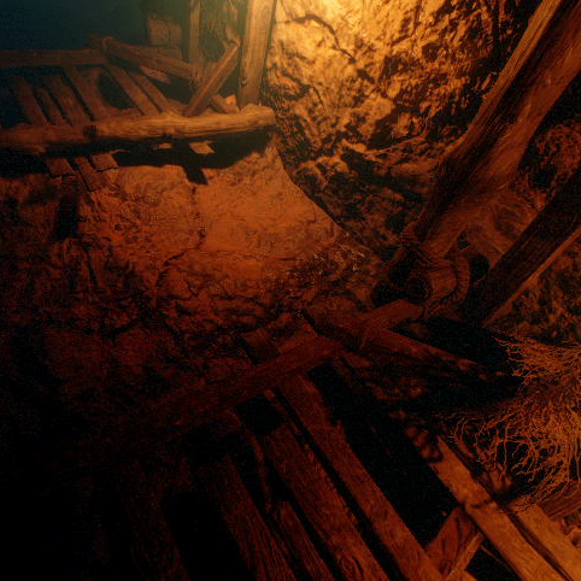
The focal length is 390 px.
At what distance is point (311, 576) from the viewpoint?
2125 mm

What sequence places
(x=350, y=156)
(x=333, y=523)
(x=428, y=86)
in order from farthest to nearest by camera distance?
(x=350, y=156) → (x=428, y=86) → (x=333, y=523)

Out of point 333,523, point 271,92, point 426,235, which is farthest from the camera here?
point 271,92

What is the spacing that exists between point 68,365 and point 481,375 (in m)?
3.35

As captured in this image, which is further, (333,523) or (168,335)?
(168,335)

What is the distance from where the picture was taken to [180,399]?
2.51 metres

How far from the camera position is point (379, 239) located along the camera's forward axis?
4.96m

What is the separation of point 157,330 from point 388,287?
2225mm

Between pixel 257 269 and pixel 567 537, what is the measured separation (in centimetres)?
358

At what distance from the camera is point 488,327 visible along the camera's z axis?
12.3 feet

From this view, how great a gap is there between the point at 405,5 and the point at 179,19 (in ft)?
18.0

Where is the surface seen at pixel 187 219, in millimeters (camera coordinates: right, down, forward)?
(-1346, -881, 4959)

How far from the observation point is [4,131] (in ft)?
13.2

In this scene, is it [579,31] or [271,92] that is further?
[271,92]

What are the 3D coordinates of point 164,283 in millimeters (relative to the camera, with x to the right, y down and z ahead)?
(-1300, -53, 3857)

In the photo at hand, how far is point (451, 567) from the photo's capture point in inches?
95.2

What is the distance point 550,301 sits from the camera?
361 cm

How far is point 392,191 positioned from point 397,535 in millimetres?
3503

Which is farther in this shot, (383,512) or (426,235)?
(426,235)

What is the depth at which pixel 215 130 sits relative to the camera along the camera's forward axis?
535cm

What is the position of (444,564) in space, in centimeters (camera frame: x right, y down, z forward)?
(98, 177, 242)

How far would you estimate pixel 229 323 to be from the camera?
3.79 m

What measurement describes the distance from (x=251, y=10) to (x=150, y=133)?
6.43 ft
